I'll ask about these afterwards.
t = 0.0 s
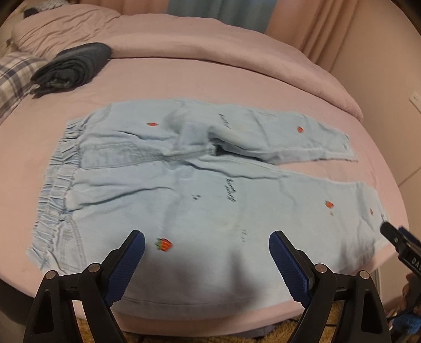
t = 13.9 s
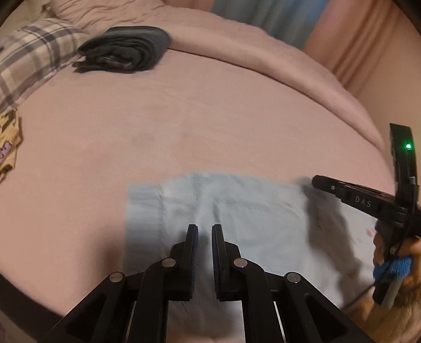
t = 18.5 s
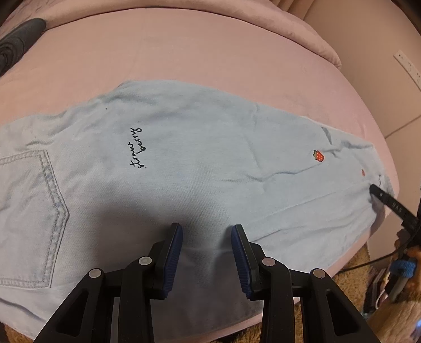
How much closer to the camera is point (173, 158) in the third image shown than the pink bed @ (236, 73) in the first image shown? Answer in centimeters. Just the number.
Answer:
38.6
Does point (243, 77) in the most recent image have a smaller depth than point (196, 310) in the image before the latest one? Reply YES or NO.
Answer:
NO
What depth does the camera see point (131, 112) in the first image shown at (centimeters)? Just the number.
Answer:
26.5
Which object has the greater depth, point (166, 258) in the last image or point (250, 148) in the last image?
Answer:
point (250, 148) in the last image
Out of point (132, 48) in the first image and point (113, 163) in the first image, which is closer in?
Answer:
point (113, 163) in the first image
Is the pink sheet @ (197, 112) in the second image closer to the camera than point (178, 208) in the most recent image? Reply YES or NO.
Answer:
NO
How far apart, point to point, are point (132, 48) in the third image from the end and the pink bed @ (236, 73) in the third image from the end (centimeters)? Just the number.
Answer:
37.0
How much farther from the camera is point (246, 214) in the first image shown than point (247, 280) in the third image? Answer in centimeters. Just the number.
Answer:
14.2
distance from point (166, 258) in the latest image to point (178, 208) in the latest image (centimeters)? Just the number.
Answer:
4.5
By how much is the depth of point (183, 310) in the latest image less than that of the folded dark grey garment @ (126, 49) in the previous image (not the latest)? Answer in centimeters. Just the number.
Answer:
18.4
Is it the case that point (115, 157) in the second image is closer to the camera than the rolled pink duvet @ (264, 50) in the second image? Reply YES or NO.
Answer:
YES
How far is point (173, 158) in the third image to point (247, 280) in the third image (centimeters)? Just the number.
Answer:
9.6
